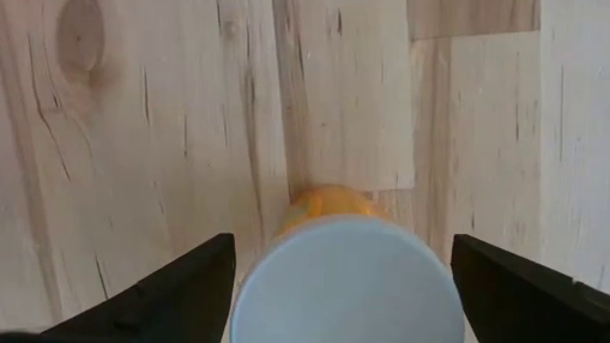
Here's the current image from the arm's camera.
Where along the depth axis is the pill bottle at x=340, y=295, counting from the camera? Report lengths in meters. 0.070 m
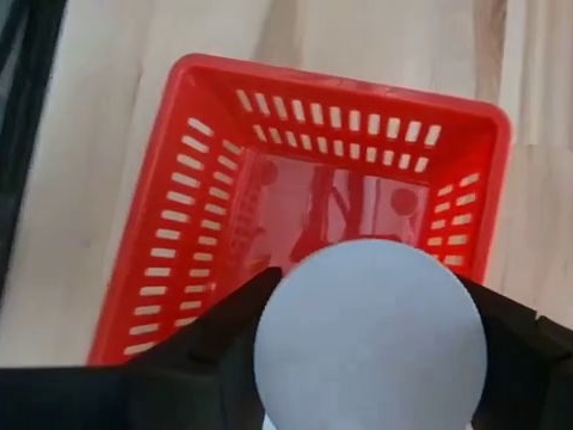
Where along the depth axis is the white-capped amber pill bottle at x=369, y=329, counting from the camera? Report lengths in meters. 0.070 m
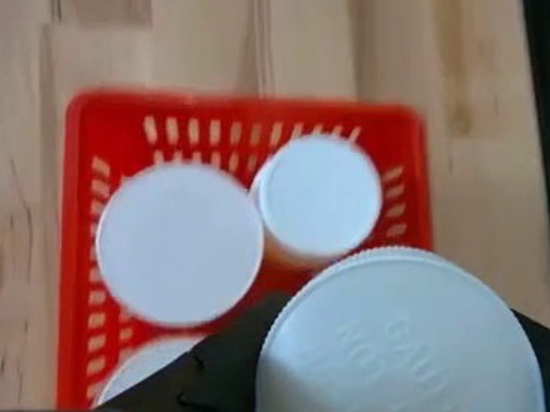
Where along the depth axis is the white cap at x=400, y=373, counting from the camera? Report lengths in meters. 0.072 m
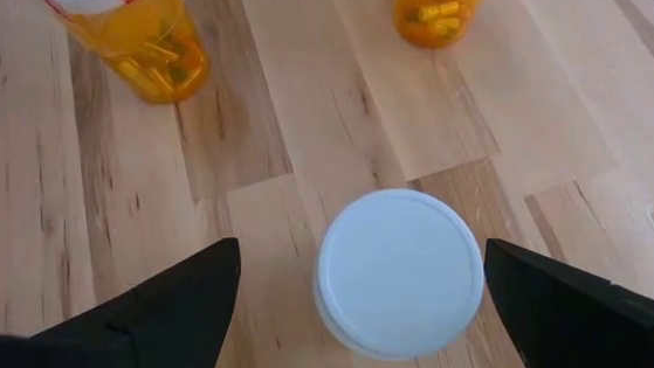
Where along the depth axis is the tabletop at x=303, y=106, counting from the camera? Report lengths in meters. 0.172 m
